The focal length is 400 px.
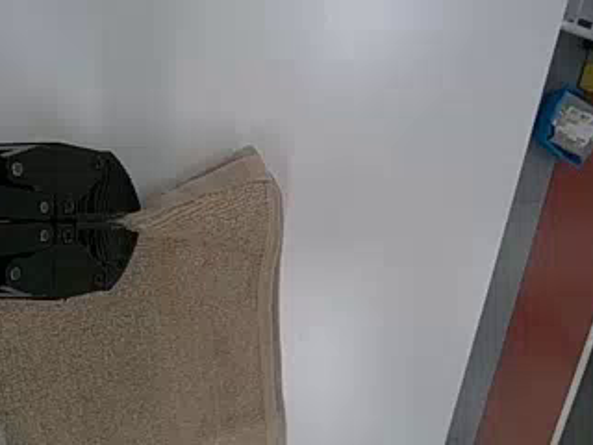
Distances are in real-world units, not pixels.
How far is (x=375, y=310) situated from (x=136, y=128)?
229mm

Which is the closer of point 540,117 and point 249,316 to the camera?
point 249,316

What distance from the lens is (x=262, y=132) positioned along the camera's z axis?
242 millimetres

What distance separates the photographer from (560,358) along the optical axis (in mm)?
2415

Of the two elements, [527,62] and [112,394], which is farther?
[527,62]

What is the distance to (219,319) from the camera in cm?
23.7

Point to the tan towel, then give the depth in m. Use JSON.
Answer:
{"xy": [176, 314], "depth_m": 0.224}

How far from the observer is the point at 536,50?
0.337 meters

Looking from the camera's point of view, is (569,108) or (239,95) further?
(569,108)

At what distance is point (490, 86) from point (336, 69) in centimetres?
14.6

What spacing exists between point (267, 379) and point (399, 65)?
232 millimetres

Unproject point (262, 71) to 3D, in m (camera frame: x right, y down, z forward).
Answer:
(-0.020, -0.088, 0.231)

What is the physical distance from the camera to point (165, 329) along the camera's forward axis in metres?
0.223

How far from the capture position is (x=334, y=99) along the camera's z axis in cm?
26.0

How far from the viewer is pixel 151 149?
0.698 ft

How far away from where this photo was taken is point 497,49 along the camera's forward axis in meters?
0.317

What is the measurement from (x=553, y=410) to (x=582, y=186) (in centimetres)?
145.8

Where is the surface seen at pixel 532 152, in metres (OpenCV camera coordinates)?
(0.997, -0.295, 1.750)
